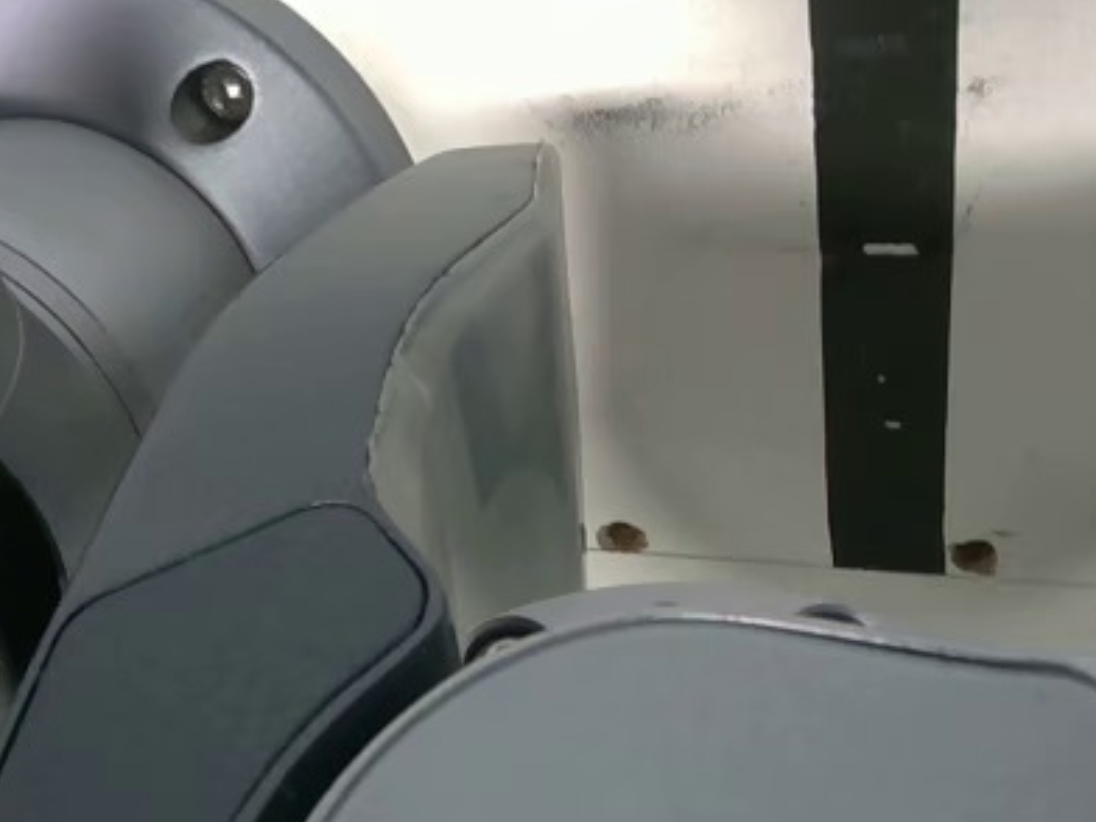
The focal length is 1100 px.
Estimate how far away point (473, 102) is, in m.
0.174
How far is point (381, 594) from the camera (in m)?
0.069
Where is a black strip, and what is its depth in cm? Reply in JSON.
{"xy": [882, 113], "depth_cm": 15.9}
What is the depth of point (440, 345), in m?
0.092
